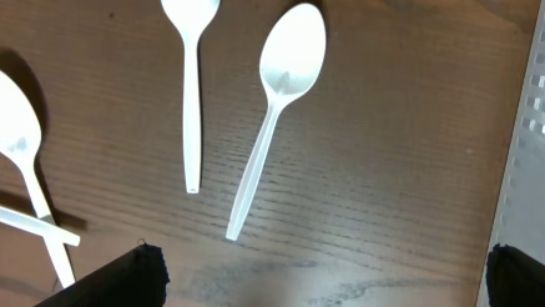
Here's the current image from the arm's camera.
1. how far the white spoon near 8,121 from gripper fingers
In centimetres, please. No need to be exact.
26
